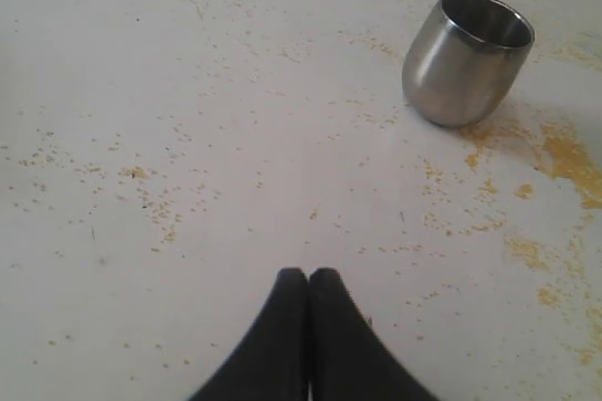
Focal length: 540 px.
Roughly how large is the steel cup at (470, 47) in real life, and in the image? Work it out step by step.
Actual size ≈ 9.4 cm
Edges: (431, 120), (496, 0)
Apparent size = √((496 - 431)² + (120 - 0)²) = 136 px
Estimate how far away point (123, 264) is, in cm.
24.5
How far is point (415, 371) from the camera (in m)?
0.244
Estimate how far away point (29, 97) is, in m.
0.303
